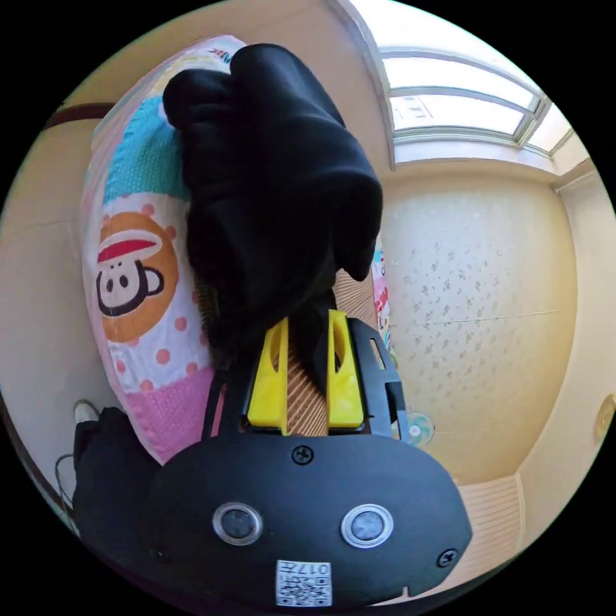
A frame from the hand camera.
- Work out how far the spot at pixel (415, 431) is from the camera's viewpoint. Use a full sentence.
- In this image, the depth of the spot at pixel (415, 431) is roughly 1.6 m.
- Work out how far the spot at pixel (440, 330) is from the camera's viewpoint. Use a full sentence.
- In this image, the depth of the spot at pixel (440, 330) is roughly 1.7 m.
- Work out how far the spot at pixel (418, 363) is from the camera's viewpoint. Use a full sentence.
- In this image, the depth of the spot at pixel (418, 363) is roughly 1.8 m.
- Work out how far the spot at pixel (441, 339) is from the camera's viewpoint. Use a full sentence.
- In this image, the depth of the spot at pixel (441, 339) is roughly 1.7 m.
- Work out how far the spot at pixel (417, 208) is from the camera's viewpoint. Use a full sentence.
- In this image, the depth of the spot at pixel (417, 208) is roughly 1.6 m.
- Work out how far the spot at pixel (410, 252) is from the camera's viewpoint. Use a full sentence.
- In this image, the depth of the spot at pixel (410, 252) is roughly 1.7 m.
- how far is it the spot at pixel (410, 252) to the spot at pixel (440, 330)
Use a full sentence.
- The real-world distance between the spot at pixel (410, 252) and the spot at pixel (440, 330) is approximately 0.9 m.
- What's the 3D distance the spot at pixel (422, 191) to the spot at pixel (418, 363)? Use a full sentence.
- The actual distance between the spot at pixel (422, 191) and the spot at pixel (418, 363) is close to 2.0 m.
